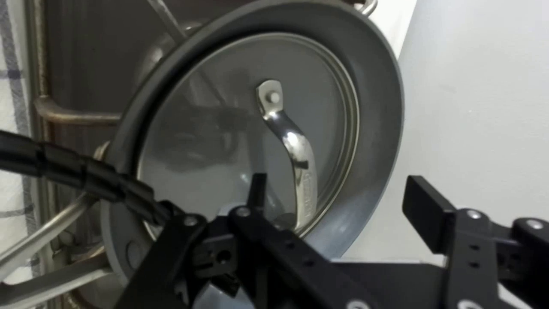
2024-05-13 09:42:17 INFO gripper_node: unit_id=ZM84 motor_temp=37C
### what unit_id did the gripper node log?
ZM84

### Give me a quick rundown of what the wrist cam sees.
A round gray pan with a lid set inside its rim is in the middle of the view, with metal bars and handles around it on the left. Black gripper parts come in along the bottom, with a spiral-wrapped cable at left. There's a plain pale surface on the right and a bit of patterned cloth at the left edge.

### From the gray pan near column 381, row 102, how far is the point near column 300, row 159 (metres)?
0.09

### Is the gray pan near column 381, row 102 out past 0.6 m from the camera? Return a boolean.
False

### Can you tell if the point near column 300, row 159 is closer to the camera than the spot at column 441, row 116? Return a boolean.
True

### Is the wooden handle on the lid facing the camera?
The lid's handle does face the camera, but it's shiny metal, not wood.

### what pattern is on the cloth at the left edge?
It's white with dark stripes crossing it, like a check.

